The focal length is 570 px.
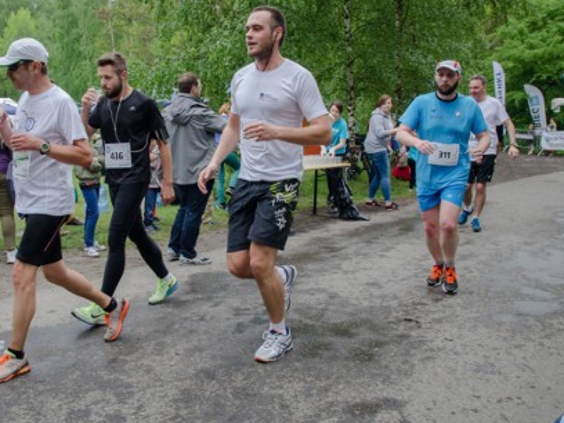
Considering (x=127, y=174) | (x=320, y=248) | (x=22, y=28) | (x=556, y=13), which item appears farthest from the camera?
(x=22, y=28)

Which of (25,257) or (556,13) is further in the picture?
(556,13)

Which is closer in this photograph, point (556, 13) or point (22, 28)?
point (556, 13)

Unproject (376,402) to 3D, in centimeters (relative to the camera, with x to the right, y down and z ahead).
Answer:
(55, 112, 341)

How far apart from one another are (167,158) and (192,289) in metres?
1.54

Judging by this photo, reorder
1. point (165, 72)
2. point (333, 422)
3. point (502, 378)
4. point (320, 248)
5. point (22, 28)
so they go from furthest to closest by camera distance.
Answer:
point (22, 28), point (165, 72), point (320, 248), point (502, 378), point (333, 422)

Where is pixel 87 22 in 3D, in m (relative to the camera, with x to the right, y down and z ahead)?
(-14.48, -14.08, 41.30)

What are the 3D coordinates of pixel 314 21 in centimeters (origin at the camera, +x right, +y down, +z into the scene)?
(76, -460, 1395)

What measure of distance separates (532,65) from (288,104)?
2726cm

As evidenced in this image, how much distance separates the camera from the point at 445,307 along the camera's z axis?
5.28 metres

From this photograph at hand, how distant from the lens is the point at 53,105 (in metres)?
3.75

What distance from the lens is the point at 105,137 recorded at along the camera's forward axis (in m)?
4.87

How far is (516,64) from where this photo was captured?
28149mm

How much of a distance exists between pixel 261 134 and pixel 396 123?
45.0 feet

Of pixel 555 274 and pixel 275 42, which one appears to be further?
pixel 555 274

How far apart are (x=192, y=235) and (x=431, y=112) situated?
3040 millimetres

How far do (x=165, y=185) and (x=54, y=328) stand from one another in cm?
153

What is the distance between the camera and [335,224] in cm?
973

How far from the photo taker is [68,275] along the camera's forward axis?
4062 millimetres

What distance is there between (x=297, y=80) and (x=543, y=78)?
2683 centimetres

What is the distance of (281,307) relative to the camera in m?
4.07

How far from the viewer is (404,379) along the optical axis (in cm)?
374

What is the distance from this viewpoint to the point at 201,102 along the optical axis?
7.23m
